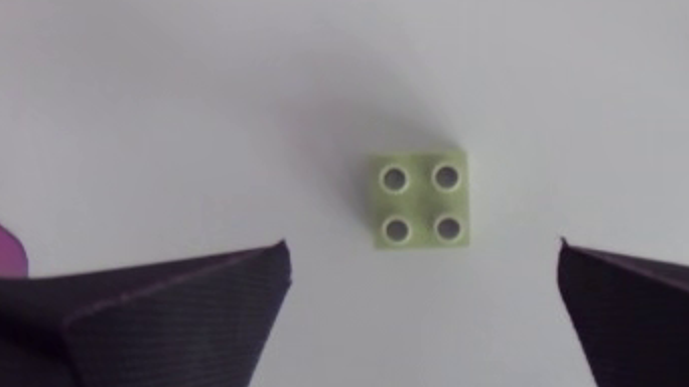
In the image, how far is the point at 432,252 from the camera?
161 mm

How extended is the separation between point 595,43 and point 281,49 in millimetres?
118

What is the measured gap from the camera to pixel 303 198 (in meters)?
0.169

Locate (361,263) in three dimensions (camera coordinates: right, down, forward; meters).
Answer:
(0.006, 0.026, 0.167)

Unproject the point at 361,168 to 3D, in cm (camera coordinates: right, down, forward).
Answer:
(0.6, -0.9, 16.3)

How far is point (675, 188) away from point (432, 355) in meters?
0.114

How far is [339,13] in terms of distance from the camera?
16.0 centimetres

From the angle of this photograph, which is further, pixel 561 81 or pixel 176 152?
pixel 176 152

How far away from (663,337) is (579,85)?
0.358 feet

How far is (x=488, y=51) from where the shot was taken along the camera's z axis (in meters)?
0.150

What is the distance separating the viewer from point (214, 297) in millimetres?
87

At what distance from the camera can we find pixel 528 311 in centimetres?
15.7

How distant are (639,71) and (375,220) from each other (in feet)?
0.368

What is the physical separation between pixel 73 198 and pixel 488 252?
18.6 cm

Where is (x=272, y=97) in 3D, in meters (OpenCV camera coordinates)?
(-0.027, -0.035, 0.168)

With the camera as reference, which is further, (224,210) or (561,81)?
(224,210)

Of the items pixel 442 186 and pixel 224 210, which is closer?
pixel 442 186

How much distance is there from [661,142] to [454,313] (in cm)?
10.2

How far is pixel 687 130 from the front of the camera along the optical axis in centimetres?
13.7

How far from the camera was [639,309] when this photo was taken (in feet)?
0.234

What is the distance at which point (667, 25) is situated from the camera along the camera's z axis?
13.5 cm
